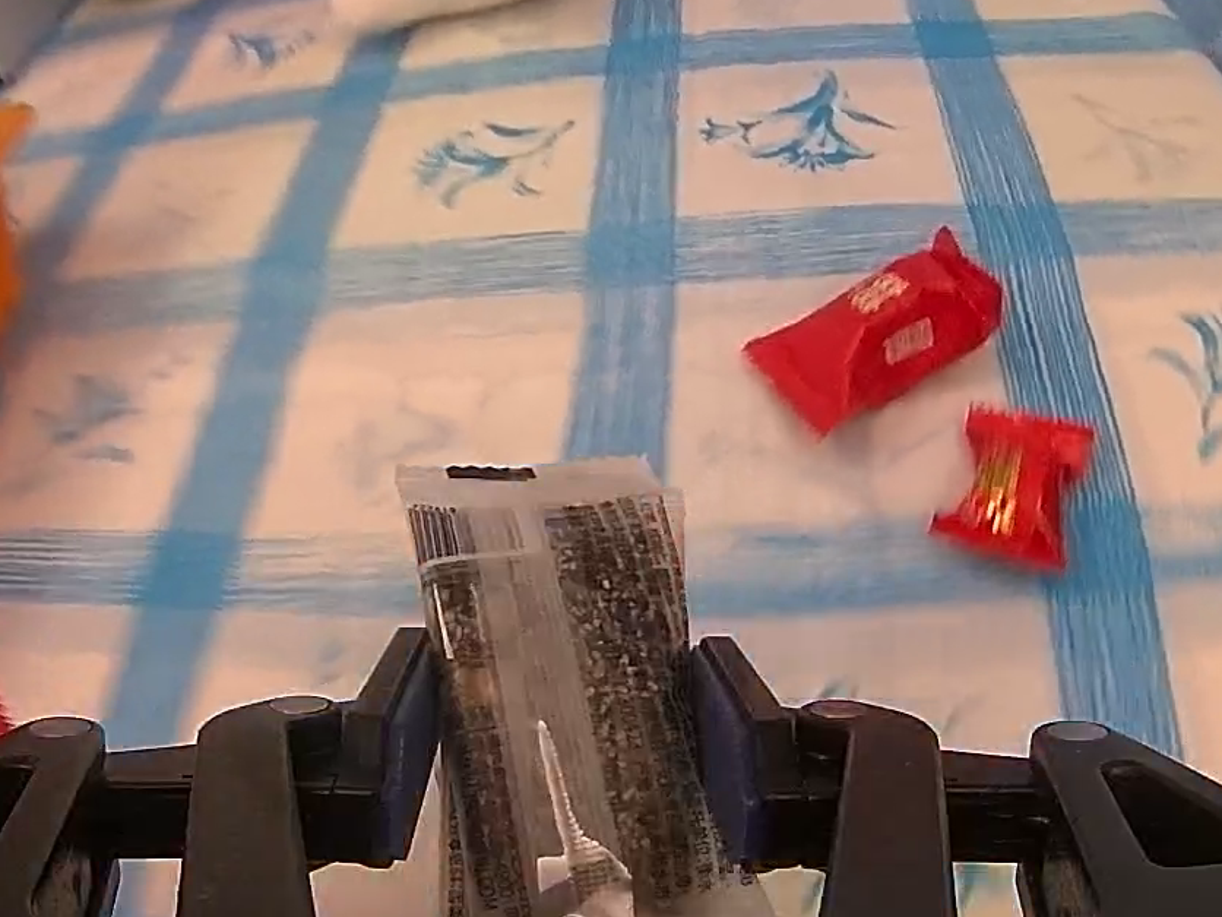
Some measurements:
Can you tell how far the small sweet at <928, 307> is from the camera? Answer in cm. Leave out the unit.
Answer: 27.0
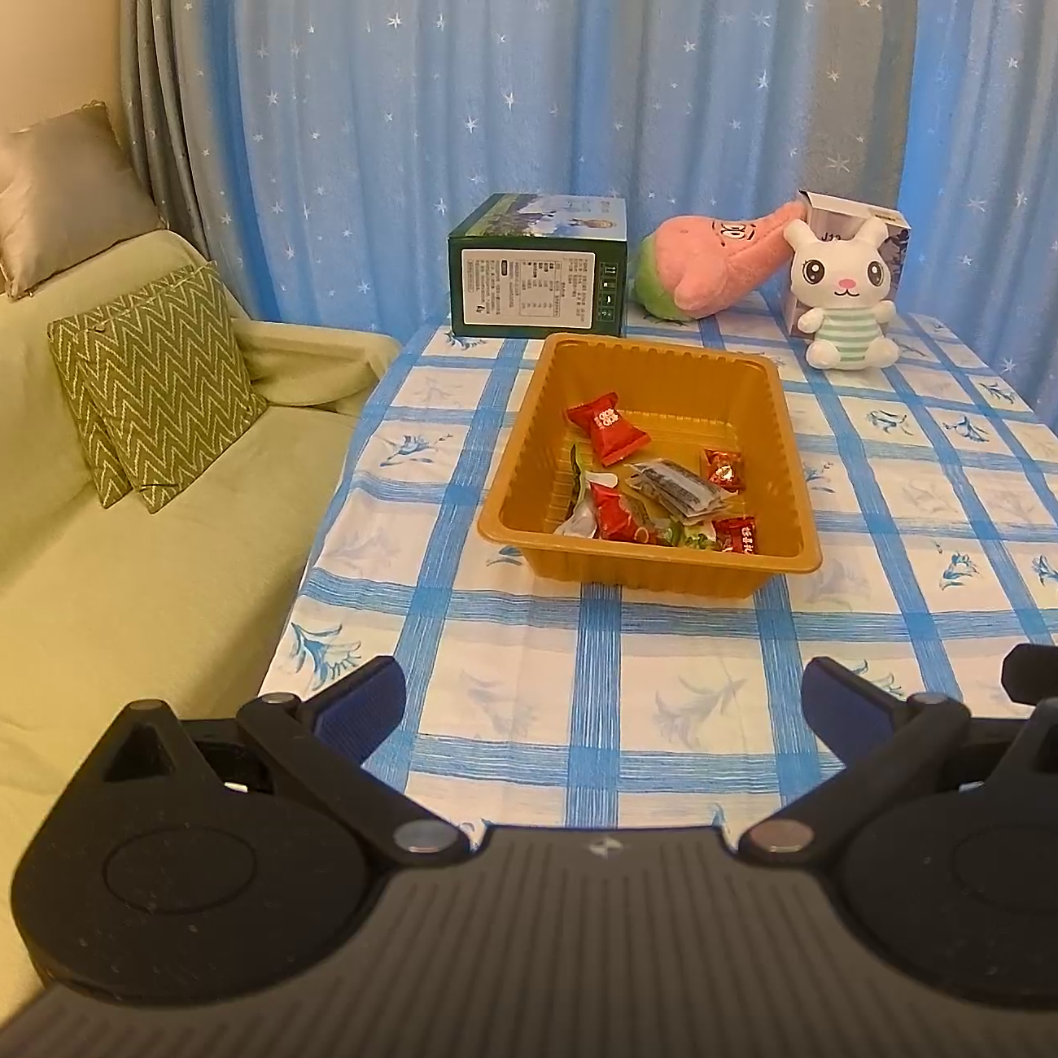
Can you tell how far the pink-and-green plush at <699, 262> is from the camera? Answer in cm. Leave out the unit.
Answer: 69.0
